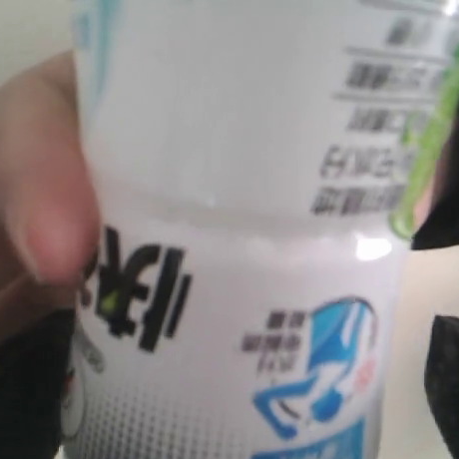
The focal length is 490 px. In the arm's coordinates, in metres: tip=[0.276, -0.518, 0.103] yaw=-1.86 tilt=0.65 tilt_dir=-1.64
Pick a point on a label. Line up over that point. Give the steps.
Label: pixel (238, 250)
Where the gripper would land: (100, 242)
Error right in the image ≈ -0.028 m (measured in the arm's xy plane; from this camera angle, the point appears right of the landing spot)
Error up in the image ≈ 0.038 m
Image right, in the arm's axes = (cos(yaw), sin(yaw)) = (cos(-1.86), sin(-1.86)) = (-0.285, -0.958)
Image up, in the arm's axes = (-sin(yaw), cos(yaw)) = (0.958, -0.285)
Move = error right × image right + error up × image up = -0.028 × (-0.285, -0.958) + 0.038 × (0.958, -0.285) = (0.044, 0.016) m
New position = tip + move = (0.276, -0.518) + (0.044, 0.016) = (0.320, -0.502) m
Distance to move = √(0.044² + 0.016²) = 0.047 m
Lined up already (within 0.02 m)? 0.047 ≥ 0.02, so no
